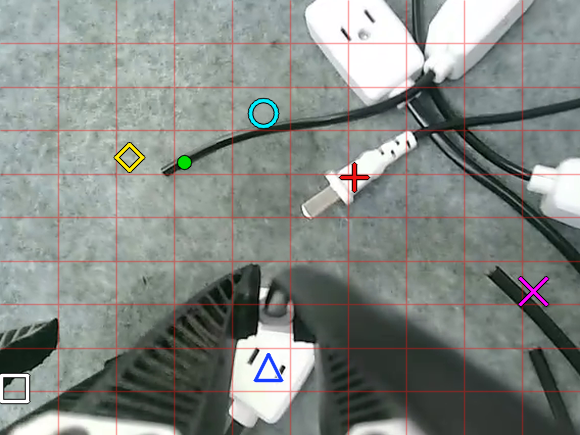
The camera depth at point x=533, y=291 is 0.186 metres.
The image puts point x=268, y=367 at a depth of 0.198 metres.
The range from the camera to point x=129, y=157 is 0.257 metres.
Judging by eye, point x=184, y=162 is 0.243 metres from the camera.
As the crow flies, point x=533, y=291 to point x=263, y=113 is 0.146 metres.
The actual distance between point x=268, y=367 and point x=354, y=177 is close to 0.088 metres.
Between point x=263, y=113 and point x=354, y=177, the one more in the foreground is point x=354, y=177.
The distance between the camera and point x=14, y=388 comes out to 0.238 metres.
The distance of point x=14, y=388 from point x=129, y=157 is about 0.131 metres.
